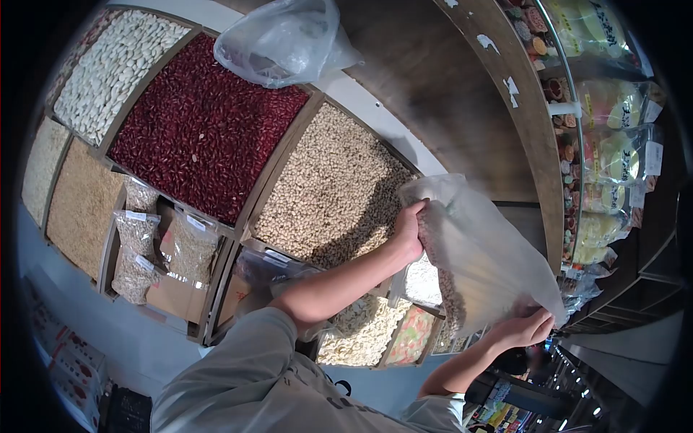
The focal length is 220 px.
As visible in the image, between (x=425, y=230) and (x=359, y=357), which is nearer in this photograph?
(x=425, y=230)

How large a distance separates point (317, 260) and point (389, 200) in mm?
225

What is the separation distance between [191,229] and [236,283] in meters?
0.20

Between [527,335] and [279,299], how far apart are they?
39.3 centimetres

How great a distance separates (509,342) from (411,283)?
0.38m

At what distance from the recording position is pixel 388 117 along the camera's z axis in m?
0.55

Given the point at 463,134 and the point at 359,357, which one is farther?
the point at 359,357

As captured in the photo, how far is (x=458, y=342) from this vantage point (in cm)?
128.2

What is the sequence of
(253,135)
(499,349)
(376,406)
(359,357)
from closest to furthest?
(499,349)
(253,135)
(359,357)
(376,406)

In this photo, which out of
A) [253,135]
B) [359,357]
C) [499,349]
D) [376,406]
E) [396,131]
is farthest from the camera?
[376,406]

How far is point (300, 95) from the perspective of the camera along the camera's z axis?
385 millimetres

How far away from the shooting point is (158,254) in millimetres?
408

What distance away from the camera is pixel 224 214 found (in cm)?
33.4

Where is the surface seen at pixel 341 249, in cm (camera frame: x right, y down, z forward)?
(-3.2, 3.9, 45.6)

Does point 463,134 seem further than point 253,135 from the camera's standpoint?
Yes

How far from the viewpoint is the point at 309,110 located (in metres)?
0.38

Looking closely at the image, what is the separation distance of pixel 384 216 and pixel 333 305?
249 millimetres

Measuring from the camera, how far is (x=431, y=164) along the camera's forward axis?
0.64 m

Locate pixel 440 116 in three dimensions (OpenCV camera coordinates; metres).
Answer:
(0.233, -0.322, 0.531)

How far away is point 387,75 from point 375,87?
61mm

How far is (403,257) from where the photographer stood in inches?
15.28

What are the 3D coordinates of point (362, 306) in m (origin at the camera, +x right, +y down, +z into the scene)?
(0.016, 0.244, 0.682)

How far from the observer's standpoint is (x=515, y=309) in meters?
0.27
